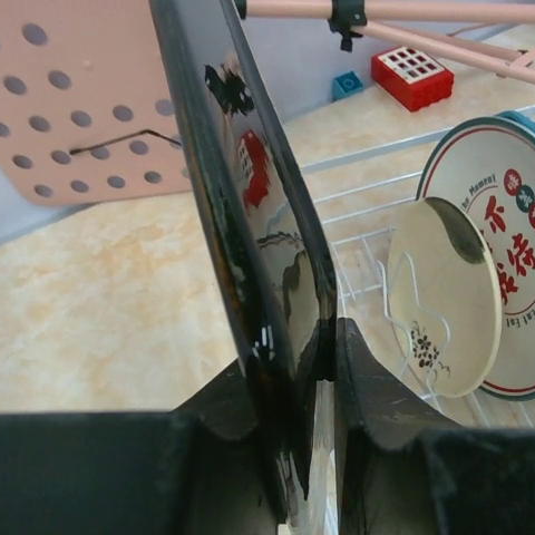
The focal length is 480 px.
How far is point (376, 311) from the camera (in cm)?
45.2
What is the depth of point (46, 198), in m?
0.56
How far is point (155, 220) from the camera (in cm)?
54.6
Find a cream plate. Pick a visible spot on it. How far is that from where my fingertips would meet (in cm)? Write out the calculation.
Where the fingertips would meet: at (311, 330), depth: about 14.9 cm
Cream plate: at (443, 295), depth: about 35.9 cm
Ahead = object depth - fingertip depth = 35.9 - 14.9 = 21.0 cm
Right of the fingertips: about 9.8 cm
Down from the fingertips: about 0.2 cm
Total distance = sqrt(ahead^2 + right^2 + down^2) = sqrt(21.0^2 + 9.8^2 + 0.2^2) = 23.2 cm
